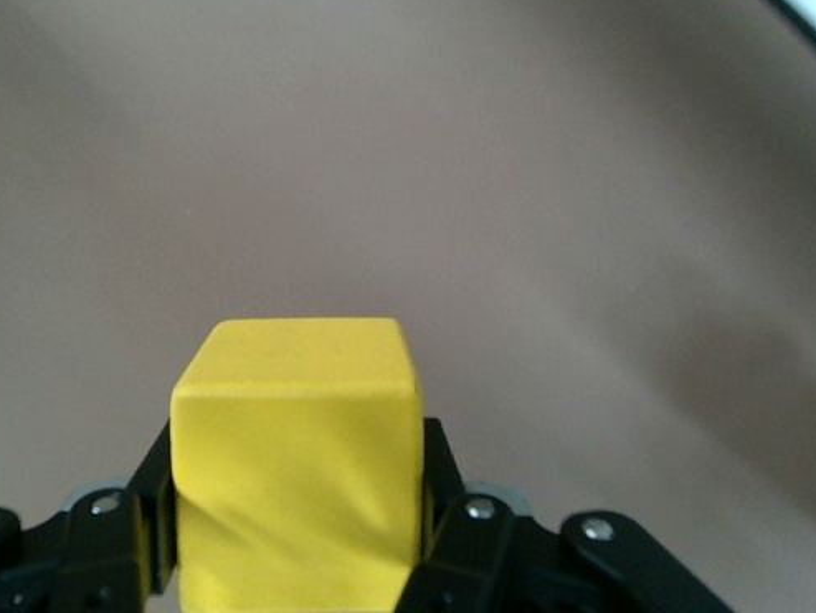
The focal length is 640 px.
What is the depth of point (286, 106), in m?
0.50
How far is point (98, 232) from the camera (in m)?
0.53
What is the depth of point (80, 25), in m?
0.50
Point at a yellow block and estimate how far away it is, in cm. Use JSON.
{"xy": [294, 410], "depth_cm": 12.8}
